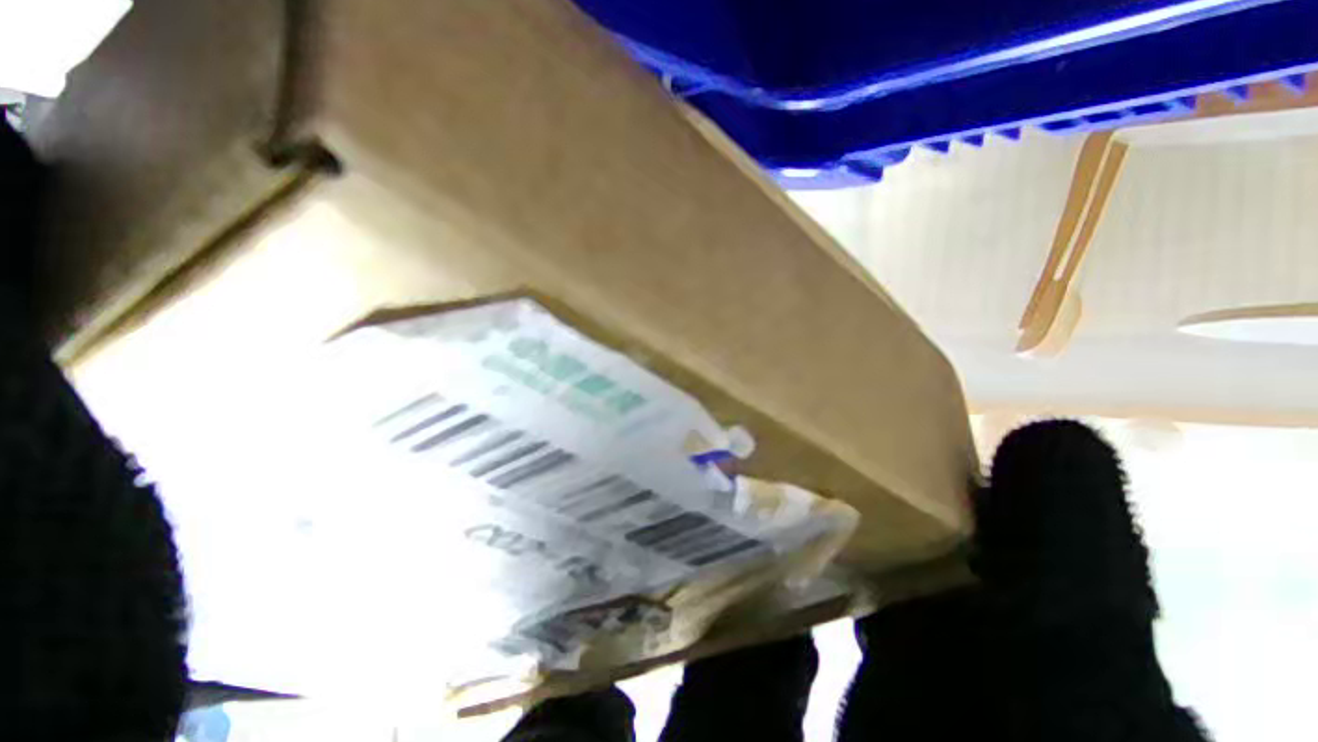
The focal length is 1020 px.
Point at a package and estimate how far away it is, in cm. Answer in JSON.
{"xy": [530, 410], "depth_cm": 8.9}
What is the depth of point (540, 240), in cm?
7.7
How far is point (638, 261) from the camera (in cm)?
8.6
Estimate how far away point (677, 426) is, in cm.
9.4
